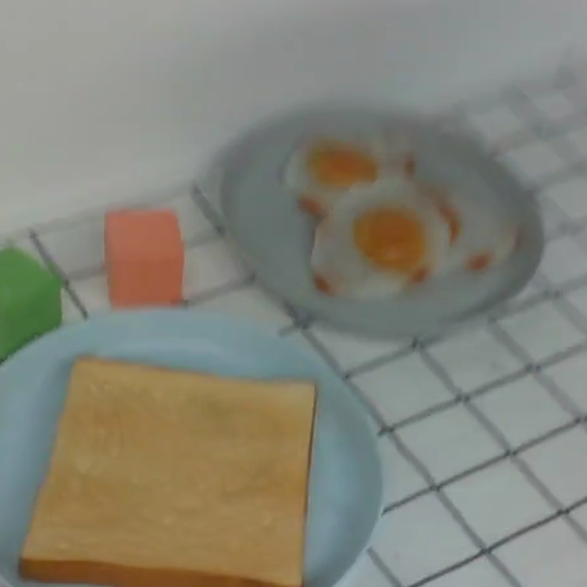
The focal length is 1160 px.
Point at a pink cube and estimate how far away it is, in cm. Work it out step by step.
Position in the image: (140, 230)
Opposite edges: (142, 211), (146, 306)
Apparent size = √((146 − 142)² + (306 − 211)²) = 95 px
Actual size ≈ 5.0 cm
Depth = focal length × actual size / apparent size = 1160 × 5.0 / 95 = 61.1 cm
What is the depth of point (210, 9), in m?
0.61
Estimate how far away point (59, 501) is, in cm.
47.4
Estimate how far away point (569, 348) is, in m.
0.66
